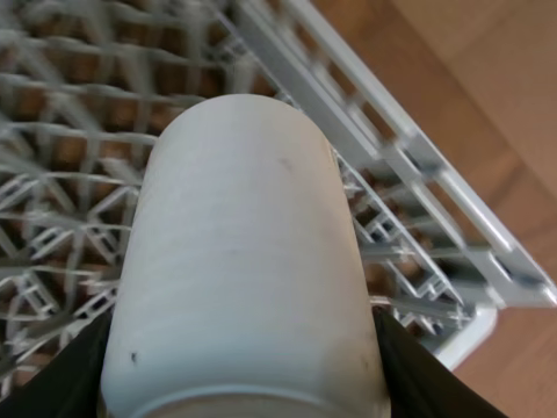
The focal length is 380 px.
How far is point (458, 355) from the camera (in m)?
0.293
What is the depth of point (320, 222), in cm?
9.2
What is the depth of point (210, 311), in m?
0.072
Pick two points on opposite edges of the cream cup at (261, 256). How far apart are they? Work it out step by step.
Physical size: about 6.0 cm
Edges: (125, 256), (360, 256)
Size in the image = 360 - 125 = 235 px
